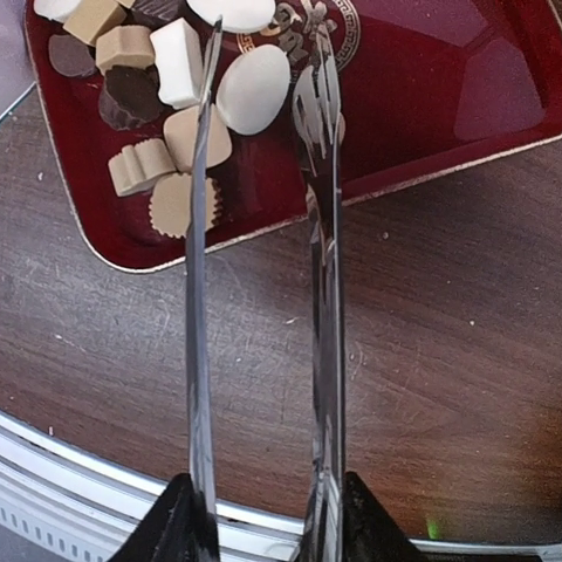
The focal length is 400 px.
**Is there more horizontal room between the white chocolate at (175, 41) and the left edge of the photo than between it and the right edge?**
no

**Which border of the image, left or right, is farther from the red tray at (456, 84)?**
left

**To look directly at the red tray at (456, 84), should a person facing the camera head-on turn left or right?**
left

